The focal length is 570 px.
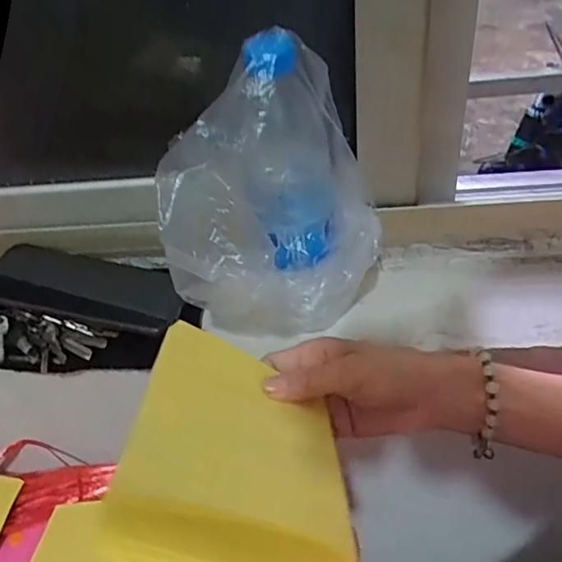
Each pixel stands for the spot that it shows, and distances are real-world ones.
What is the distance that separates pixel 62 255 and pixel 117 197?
0.279 ft

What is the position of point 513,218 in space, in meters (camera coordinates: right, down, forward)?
(0.192, -0.052, 0.472)

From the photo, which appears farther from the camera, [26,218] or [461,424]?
[26,218]

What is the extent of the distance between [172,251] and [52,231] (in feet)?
0.652

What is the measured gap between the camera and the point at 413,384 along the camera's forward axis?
1.209 feet

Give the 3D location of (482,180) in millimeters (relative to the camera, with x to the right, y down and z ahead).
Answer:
(222, -111, 629)

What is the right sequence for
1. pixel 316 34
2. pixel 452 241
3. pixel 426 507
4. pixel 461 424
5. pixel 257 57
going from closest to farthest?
pixel 257 57
pixel 461 424
pixel 316 34
pixel 452 241
pixel 426 507

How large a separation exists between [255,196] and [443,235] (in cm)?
19.3

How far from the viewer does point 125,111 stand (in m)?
0.488

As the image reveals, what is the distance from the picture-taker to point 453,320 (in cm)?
45.8

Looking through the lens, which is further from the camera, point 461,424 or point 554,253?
point 554,253

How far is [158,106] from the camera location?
47.9 cm

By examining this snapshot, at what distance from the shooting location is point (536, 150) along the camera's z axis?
1482 millimetres

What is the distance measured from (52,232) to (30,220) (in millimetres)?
20

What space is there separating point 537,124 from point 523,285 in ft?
3.372

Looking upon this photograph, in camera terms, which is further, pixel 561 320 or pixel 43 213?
pixel 43 213

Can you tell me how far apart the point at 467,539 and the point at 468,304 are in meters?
0.318

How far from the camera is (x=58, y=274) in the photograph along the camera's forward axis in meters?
0.534

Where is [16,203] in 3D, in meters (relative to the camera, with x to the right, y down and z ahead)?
(-0.230, -0.068, 0.498)

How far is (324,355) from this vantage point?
38.7cm

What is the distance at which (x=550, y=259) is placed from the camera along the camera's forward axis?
495 millimetres

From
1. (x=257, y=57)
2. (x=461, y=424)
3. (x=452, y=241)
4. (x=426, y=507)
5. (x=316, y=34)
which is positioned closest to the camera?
(x=257, y=57)

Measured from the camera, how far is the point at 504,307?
46.1 cm
